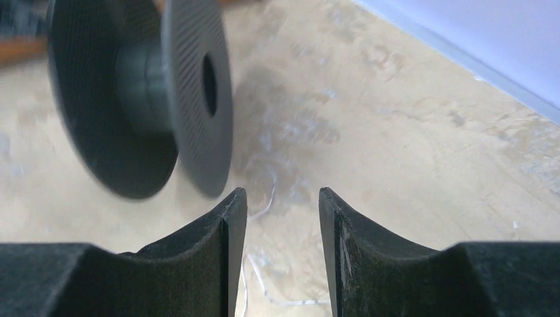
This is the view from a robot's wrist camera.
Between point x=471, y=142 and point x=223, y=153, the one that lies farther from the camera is point x=471, y=142.
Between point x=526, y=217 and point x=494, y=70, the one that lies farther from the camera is point x=494, y=70.
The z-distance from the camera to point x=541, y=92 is 359 mm.
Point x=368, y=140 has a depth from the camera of 345 mm.
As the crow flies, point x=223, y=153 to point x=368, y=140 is 173 mm.
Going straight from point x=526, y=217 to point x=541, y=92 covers 164 mm.
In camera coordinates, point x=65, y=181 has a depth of 334 mm.
